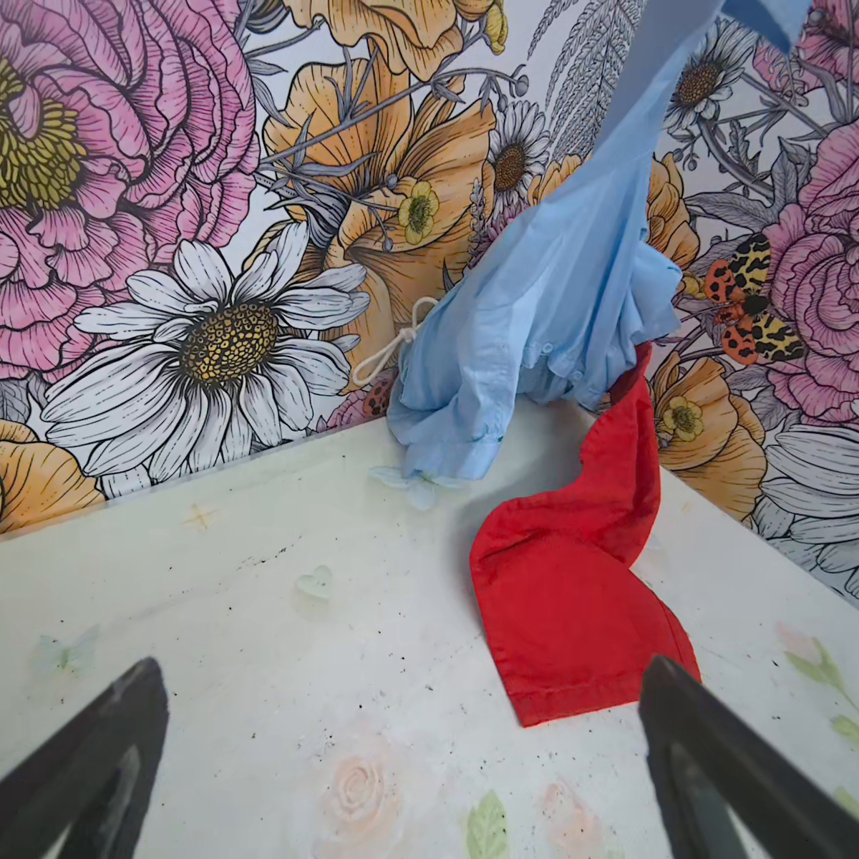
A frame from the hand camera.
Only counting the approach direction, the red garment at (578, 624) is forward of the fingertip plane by 0.251 m.
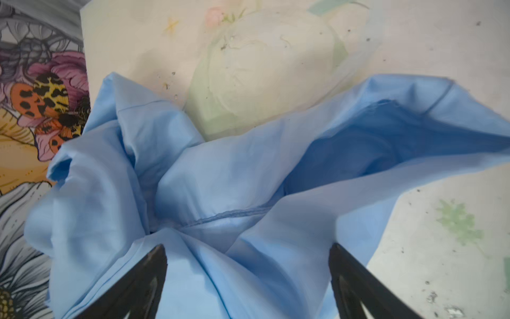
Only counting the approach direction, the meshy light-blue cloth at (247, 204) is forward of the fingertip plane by 0.064 m.
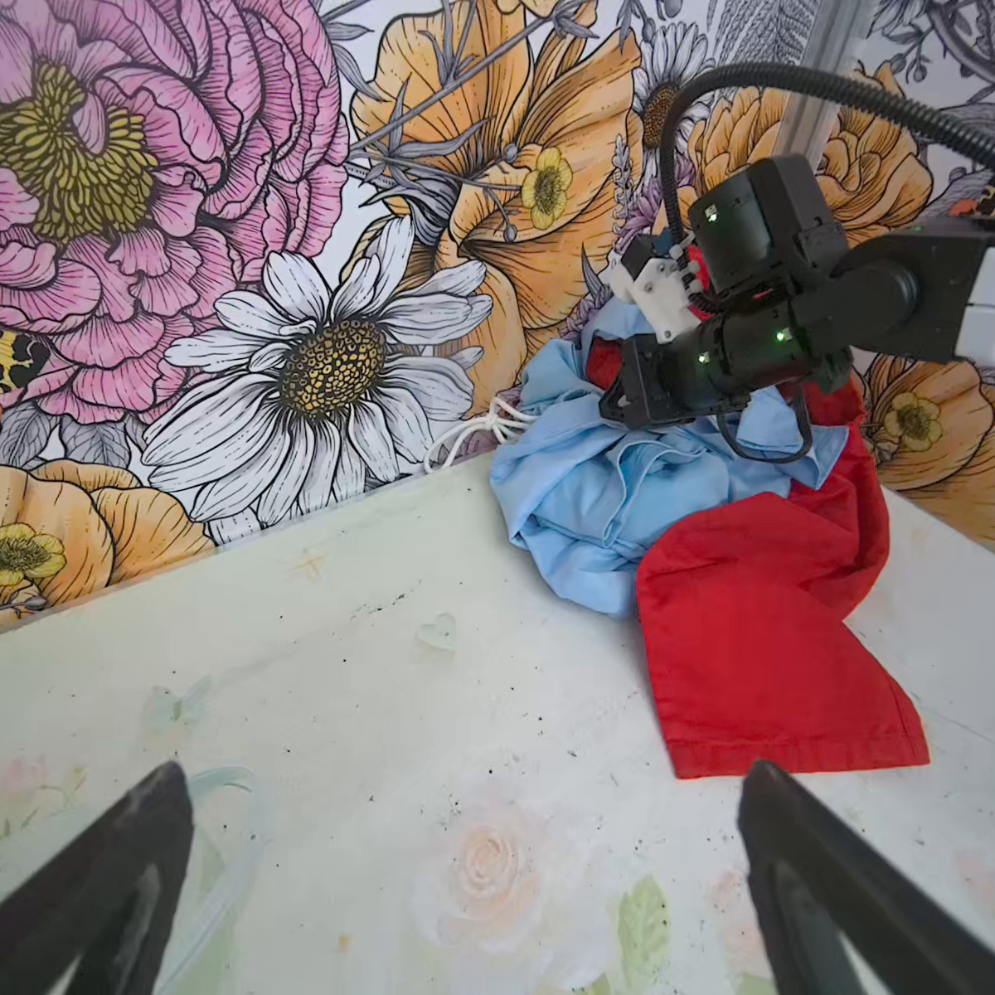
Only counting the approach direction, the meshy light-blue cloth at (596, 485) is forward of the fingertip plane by 0.366 m.
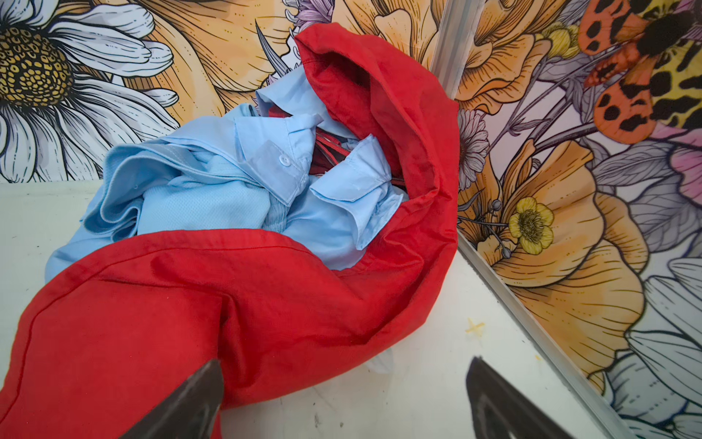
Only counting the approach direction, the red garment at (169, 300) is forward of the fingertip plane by 0.073 m.
